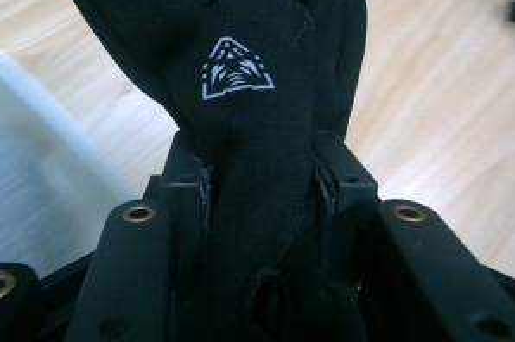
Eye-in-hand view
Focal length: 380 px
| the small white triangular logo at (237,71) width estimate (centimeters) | 1.5 |
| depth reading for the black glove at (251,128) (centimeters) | 9.1 |
